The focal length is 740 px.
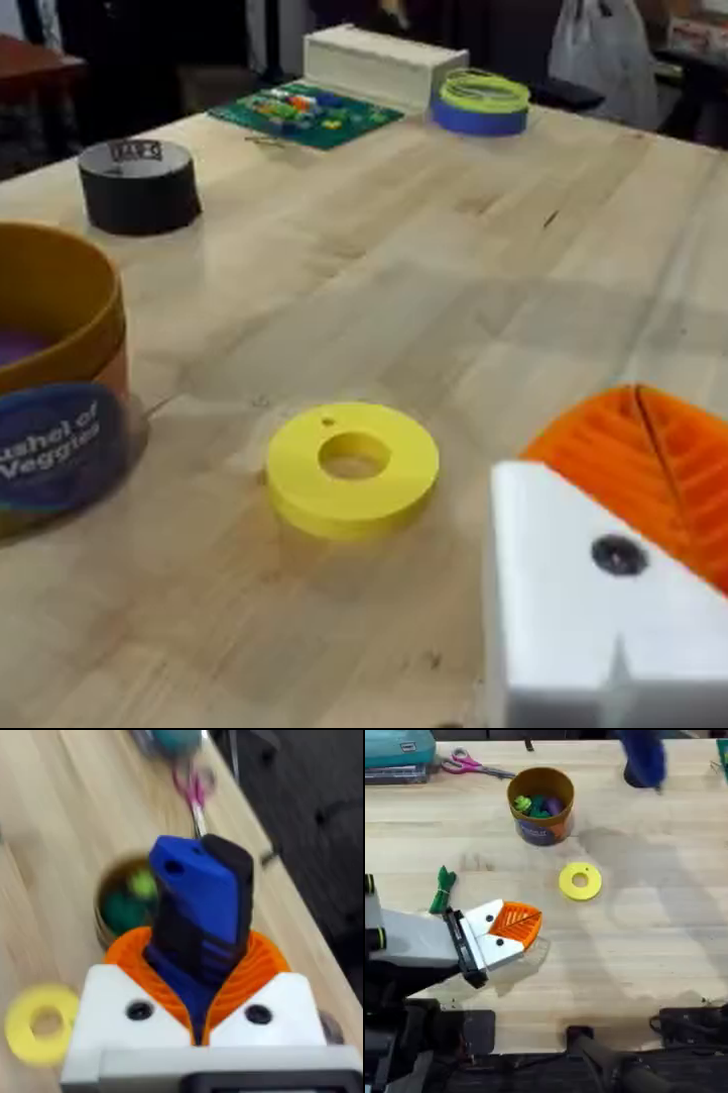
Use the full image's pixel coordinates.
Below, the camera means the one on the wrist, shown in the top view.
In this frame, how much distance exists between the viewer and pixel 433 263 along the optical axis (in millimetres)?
601

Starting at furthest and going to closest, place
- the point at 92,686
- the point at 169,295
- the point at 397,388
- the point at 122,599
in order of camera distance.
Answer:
the point at 169,295 > the point at 397,388 > the point at 122,599 > the point at 92,686

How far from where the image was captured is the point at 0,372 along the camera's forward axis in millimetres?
303

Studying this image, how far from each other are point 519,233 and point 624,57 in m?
1.17

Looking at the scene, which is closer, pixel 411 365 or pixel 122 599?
pixel 122 599

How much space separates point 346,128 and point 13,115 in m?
3.56

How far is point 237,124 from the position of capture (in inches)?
33.37

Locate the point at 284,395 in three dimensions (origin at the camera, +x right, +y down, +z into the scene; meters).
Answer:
(-0.047, 0.019, 0.454)

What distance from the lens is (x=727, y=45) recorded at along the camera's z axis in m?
1.72

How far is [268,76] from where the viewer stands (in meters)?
2.54

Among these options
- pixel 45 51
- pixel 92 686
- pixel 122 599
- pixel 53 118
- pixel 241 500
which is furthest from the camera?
pixel 53 118

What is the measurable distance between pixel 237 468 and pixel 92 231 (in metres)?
0.31

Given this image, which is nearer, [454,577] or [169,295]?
[454,577]

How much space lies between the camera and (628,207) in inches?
28.12

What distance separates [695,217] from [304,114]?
455mm

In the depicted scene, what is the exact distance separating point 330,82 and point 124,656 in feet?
2.82

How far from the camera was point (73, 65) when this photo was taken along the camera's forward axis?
1404mm

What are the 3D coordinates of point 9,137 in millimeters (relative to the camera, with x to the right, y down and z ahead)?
(-1625, -1053, 3665)

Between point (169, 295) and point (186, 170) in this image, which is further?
point (186, 170)

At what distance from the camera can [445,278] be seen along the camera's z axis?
582 mm

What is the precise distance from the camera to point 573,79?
5.308 feet

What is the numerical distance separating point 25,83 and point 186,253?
96.6 cm

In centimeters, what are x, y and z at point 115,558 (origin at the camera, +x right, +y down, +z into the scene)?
(-11.2, 9.0, 35.4)
